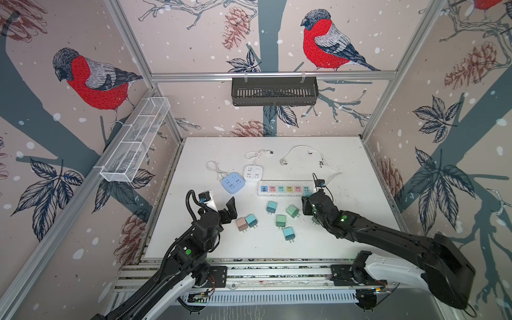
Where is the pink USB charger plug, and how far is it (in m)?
(242, 224), 0.864 m
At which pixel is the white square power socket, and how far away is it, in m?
(251, 172), 1.039 m
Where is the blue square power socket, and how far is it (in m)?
(234, 182), 1.001 m
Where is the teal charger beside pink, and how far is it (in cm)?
(251, 220), 87.1 cm
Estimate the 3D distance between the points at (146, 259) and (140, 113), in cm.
62.1
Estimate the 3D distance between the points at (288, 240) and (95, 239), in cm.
70.6
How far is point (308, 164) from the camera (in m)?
1.10
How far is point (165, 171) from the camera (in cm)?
113.6
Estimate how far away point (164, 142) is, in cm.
113.3
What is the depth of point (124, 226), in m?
0.80
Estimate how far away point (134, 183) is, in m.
0.87
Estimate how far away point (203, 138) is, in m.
1.24
